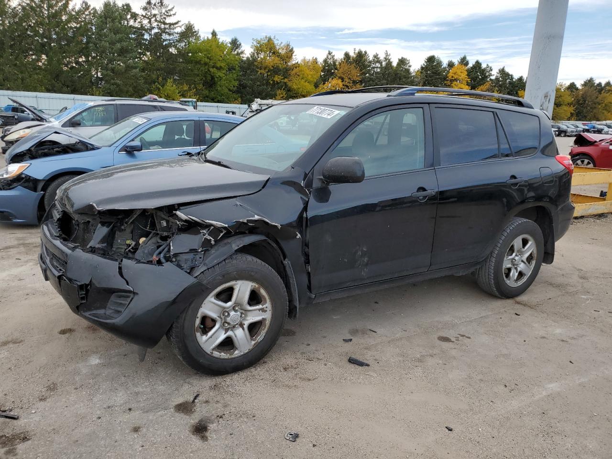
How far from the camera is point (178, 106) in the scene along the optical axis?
1226cm

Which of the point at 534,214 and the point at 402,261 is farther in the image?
the point at 534,214

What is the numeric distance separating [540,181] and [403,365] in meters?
2.34

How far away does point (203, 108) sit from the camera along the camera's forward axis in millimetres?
36281

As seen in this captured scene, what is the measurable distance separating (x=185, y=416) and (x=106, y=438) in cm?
42

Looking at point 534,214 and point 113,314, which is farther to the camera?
point 534,214

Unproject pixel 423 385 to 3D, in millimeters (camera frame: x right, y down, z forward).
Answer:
(771, 1018, 3158)

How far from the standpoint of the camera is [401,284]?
12.7 ft

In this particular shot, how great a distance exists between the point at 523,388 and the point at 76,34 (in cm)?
6351

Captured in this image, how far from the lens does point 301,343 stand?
3676 millimetres

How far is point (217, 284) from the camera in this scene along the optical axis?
9.59 ft

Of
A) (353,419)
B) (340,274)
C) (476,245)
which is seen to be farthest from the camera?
(476,245)

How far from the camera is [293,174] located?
330 centimetres

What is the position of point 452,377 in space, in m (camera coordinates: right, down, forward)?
(0.99, 1.00, 3.28)

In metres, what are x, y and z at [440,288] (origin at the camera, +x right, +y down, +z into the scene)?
(1.39, 0.61, 5.00)

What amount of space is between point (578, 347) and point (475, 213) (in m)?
1.31

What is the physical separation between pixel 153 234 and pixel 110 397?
100 centimetres

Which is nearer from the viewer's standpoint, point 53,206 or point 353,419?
point 353,419

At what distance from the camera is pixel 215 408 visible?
2807mm

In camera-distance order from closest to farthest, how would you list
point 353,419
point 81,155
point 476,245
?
point 353,419, point 476,245, point 81,155

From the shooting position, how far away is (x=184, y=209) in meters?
2.91

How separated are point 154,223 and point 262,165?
3.01 feet

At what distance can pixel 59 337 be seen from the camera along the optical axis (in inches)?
140
